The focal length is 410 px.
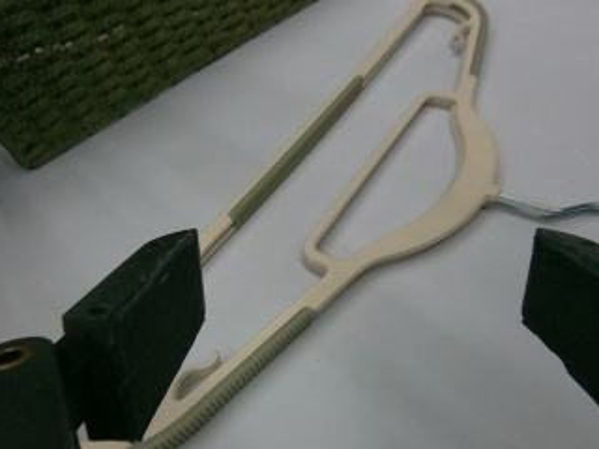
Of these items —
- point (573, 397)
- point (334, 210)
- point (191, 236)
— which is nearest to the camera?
point (191, 236)

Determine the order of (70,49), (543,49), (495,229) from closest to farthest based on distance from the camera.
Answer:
(495,229) → (543,49) → (70,49)

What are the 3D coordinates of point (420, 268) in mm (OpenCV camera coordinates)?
(58, 21, 193)

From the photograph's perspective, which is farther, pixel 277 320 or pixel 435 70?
pixel 435 70

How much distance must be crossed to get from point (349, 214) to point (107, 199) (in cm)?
16.8

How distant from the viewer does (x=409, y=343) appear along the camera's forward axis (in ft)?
0.561

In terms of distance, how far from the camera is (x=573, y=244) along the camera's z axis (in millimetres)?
83

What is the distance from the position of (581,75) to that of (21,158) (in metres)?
0.403

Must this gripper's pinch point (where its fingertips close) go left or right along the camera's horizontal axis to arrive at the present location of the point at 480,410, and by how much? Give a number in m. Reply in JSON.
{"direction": "right", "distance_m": 0.051}

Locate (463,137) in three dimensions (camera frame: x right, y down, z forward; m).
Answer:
(0.099, -0.053, 0.240)

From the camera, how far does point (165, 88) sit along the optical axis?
0.364 meters

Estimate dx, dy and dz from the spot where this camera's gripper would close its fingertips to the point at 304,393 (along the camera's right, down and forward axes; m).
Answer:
(-0.014, 0.063, 0.056)

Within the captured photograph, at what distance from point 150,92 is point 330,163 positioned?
0.630 ft

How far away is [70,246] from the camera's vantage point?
262 millimetres

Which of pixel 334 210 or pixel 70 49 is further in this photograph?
pixel 70 49

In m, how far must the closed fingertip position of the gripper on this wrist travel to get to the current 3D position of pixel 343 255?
0.097

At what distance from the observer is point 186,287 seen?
0.299ft

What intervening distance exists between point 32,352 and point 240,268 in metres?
0.156

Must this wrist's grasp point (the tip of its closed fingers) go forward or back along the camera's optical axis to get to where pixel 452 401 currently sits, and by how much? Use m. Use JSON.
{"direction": "forward", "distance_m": 0.040}

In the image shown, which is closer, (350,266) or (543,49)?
(350,266)

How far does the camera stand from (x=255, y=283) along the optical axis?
0.210 metres

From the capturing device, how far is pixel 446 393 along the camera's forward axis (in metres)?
0.154

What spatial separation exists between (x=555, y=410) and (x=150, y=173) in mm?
270

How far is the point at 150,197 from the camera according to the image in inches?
10.82

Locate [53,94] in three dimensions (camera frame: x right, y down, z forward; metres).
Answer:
(-0.181, -0.096, 0.311)

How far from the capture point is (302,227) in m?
0.228

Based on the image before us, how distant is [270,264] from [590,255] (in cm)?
15.7
